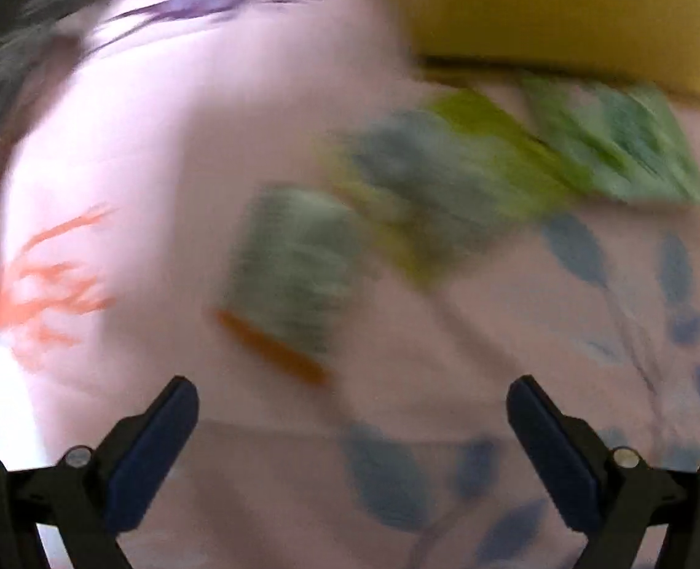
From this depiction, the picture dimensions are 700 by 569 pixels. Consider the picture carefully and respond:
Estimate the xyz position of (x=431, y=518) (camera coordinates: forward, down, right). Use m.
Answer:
(0.115, 0.085, 0.029)

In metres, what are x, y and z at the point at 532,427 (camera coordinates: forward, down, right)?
(0.088, 0.039, 0.049)

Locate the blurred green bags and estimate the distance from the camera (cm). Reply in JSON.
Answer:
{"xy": [506, 175], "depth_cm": 15.1}

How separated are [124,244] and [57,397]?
8.2 centimetres

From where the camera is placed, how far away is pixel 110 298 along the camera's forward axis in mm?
150

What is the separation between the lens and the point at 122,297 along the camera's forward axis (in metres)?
0.15

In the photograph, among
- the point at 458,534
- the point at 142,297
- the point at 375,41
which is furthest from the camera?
the point at 375,41

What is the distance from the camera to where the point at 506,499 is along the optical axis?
11.5cm

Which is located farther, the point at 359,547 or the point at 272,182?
the point at 272,182

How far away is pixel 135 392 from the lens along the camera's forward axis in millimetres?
135

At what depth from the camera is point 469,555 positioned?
0.11 meters

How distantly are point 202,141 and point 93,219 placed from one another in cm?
7.4

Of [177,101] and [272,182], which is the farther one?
[177,101]

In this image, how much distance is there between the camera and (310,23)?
21.3 cm

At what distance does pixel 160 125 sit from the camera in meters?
0.19

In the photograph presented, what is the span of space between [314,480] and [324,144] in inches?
5.78

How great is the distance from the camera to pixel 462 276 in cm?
14.6

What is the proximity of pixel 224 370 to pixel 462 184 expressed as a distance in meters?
0.12
